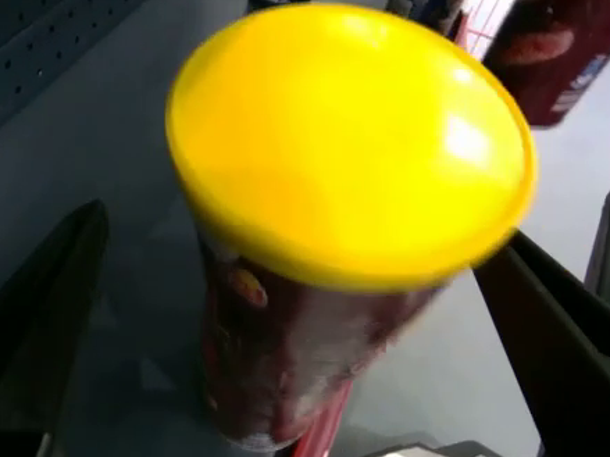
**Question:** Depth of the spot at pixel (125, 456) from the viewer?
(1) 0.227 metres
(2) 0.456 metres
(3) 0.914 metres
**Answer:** 1

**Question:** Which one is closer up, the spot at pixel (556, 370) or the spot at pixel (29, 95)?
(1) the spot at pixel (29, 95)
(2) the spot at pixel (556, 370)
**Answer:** 2

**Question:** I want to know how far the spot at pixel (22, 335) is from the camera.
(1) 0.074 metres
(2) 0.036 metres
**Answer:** 1

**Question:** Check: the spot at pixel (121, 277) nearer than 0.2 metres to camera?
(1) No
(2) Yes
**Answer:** 1

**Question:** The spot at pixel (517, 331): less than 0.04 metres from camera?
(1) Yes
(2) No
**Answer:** 2

